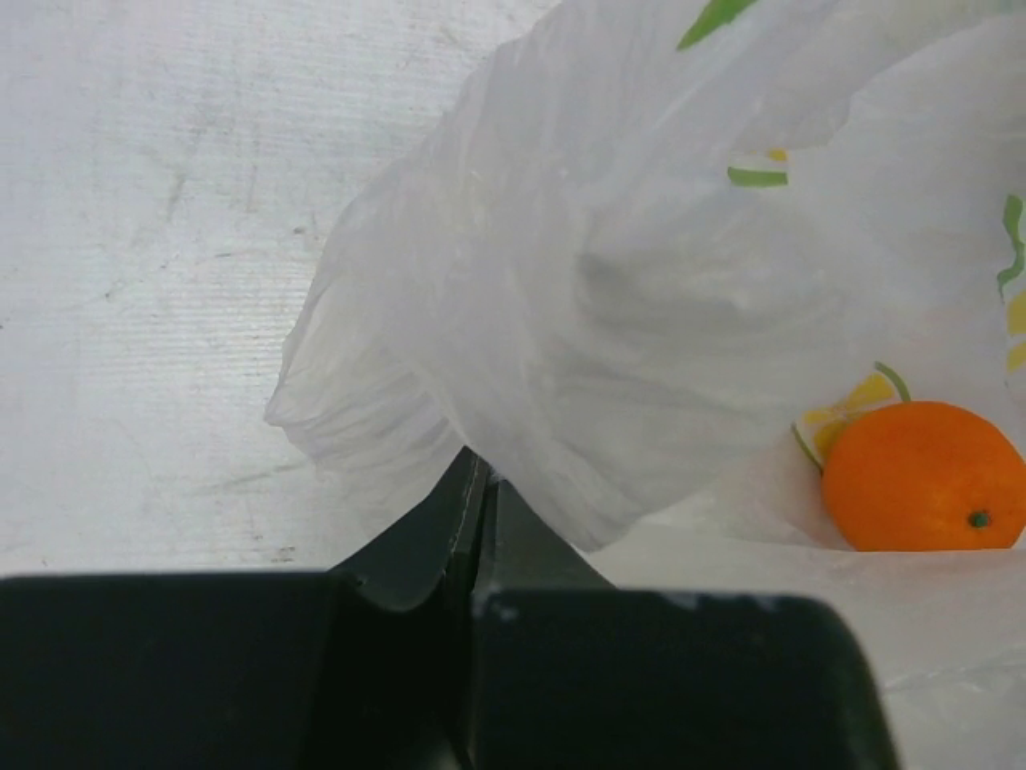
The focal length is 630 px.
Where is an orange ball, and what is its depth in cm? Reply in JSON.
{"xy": [920, 474], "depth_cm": 25.8}
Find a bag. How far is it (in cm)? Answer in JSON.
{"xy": [685, 220], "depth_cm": 28.7}
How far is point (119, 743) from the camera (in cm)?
2.8
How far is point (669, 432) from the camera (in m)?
0.28
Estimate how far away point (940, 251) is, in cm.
32.4
